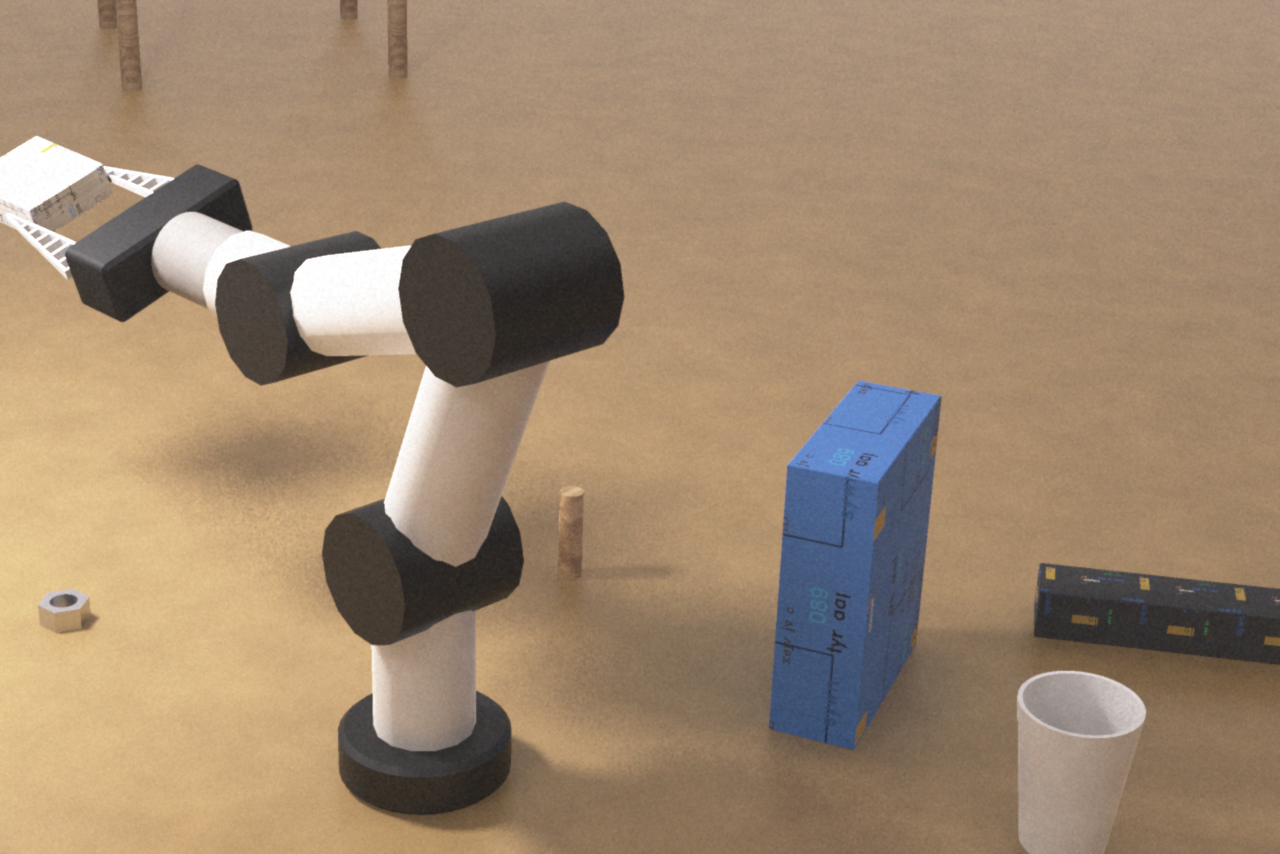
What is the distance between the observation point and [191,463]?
1.77m

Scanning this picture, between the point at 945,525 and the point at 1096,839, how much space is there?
0.47 metres

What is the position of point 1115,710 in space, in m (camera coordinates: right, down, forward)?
(0.300, 0.179, 1.286)

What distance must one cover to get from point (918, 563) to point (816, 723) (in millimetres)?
155

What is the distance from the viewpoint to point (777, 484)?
1769mm

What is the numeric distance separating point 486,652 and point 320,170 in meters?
1.20

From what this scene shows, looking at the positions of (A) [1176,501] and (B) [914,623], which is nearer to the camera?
(B) [914,623]

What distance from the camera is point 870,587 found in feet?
4.40

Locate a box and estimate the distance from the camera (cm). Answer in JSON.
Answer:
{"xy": [852, 562], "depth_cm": 133.6}

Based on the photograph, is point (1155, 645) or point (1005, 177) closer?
point (1155, 645)

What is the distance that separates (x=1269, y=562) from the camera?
166.6cm

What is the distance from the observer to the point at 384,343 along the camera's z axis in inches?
49.01

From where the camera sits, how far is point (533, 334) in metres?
1.11

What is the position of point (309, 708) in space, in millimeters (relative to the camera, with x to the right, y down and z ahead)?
(-229, 195, 1415)

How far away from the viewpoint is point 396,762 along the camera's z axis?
1.30 meters

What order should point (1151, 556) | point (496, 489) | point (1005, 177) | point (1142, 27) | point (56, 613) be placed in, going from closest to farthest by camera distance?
point (496, 489) → point (56, 613) → point (1151, 556) → point (1005, 177) → point (1142, 27)

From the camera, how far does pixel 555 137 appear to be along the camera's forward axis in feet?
8.93

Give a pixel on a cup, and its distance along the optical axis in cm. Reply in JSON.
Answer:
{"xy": [1073, 765], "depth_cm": 123.8}

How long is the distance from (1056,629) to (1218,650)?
0.12 meters
